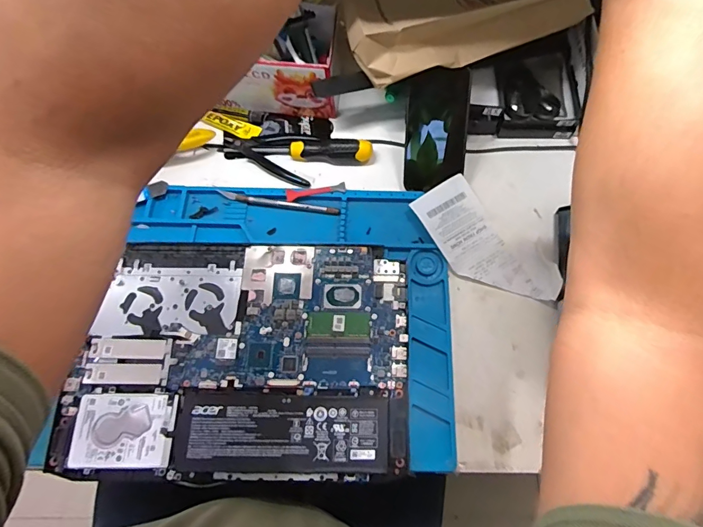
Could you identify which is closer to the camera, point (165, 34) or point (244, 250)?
point (165, 34)

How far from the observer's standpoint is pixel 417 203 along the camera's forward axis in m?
0.50

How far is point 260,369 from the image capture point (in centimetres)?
45.0

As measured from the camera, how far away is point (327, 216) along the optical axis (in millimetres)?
518

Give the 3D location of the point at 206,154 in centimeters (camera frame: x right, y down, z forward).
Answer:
(-19.2, -14.6, 56.8)

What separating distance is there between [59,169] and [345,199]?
35.2cm

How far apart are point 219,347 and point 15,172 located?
0.997ft

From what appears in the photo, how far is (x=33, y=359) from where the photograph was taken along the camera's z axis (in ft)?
0.62

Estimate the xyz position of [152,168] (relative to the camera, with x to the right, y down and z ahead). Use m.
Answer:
(-0.110, -0.053, 0.241)

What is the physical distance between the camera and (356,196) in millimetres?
520

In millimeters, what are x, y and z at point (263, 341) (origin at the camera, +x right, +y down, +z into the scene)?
(-94, 85, 458)

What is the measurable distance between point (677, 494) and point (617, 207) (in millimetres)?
136

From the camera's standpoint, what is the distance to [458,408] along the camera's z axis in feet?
1.44

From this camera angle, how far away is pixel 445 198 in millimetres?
499

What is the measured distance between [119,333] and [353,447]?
286 mm

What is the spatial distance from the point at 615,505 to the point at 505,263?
343 millimetres

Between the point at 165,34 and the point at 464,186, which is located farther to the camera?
the point at 464,186

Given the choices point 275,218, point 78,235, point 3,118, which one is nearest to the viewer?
point 3,118

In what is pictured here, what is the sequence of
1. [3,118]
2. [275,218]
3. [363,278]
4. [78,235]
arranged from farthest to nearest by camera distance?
[275,218] > [363,278] > [78,235] > [3,118]

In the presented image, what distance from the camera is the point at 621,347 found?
0.627ft

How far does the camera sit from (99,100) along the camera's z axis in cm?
19.0

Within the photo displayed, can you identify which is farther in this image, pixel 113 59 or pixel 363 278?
pixel 363 278

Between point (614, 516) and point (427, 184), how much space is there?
40.2 centimetres
